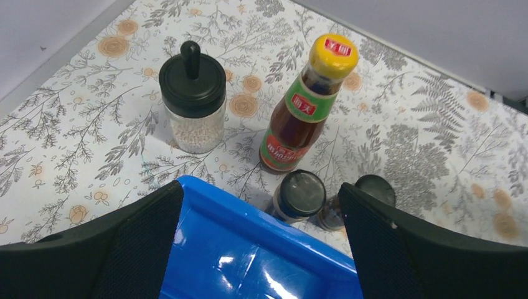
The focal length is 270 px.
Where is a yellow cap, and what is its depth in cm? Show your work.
Location: (334, 54)
Edge pixels: (315, 42), (351, 70)
Size in the image = sqrt((351 - 315)^2 + (70 - 42)^2) = 46 px
Real size: about 3.1 cm
Distance = focal length * real size / size in the image = 270 * 3.1 / 46 = 18.2 cm
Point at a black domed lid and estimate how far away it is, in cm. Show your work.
Location: (191, 73)
Edge pixels: (167, 60), (217, 109)
Size in the image = sqrt((217 - 167)^2 + (109 - 60)^2) = 70 px
Real size: about 6.4 cm
Distance = focal length * real size / size in the image = 270 * 6.4 / 70 = 24.7 cm
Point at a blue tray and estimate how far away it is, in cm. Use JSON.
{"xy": [243, 256], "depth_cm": 29.4}
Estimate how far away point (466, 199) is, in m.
0.380
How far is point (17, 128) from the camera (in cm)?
30.9
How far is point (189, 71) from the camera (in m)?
0.234
